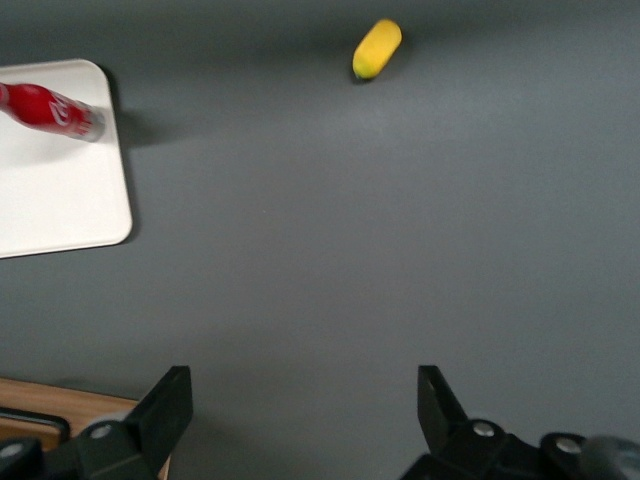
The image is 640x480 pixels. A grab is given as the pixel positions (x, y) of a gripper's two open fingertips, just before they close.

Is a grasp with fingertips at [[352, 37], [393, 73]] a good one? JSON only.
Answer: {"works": true}

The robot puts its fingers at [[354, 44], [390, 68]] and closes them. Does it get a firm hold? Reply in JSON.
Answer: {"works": true}

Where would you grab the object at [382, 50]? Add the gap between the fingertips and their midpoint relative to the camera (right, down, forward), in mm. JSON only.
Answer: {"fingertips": [[357, 37], [394, 64]], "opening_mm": 62, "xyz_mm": [72, -264, 534]}

